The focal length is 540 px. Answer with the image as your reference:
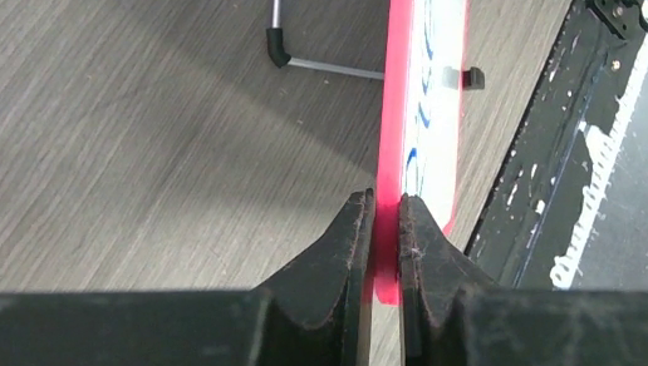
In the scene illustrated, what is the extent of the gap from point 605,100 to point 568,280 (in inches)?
7.22

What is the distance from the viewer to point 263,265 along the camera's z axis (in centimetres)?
36.2

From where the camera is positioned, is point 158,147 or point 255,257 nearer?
point 158,147

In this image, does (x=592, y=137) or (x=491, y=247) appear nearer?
(x=491, y=247)

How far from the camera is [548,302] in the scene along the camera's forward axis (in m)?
0.033

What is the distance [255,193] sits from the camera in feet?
1.175

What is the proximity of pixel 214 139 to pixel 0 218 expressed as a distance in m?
0.116

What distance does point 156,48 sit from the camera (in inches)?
12.94

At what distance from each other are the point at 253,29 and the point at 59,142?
131 mm

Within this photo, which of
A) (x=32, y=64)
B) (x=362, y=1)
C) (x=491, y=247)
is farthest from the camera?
(x=491, y=247)

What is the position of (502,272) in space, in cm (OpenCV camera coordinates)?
(15.3, 7.7, 45.5)

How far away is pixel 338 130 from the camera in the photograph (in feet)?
1.254

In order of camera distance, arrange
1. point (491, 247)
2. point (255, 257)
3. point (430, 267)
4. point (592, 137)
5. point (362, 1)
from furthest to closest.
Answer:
point (592, 137) → point (491, 247) → point (362, 1) → point (255, 257) → point (430, 267)

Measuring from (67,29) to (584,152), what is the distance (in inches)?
17.22

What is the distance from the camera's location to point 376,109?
1.297 feet

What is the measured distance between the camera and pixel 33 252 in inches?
12.07

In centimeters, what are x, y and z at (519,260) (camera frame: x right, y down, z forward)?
(17.1, 6.8, 46.2)

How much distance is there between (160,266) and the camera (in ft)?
1.098

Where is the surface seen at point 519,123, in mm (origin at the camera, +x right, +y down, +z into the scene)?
(173, -52, 461)

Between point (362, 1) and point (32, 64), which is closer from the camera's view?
point (32, 64)

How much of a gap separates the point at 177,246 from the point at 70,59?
121mm

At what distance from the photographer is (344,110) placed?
1.259 ft
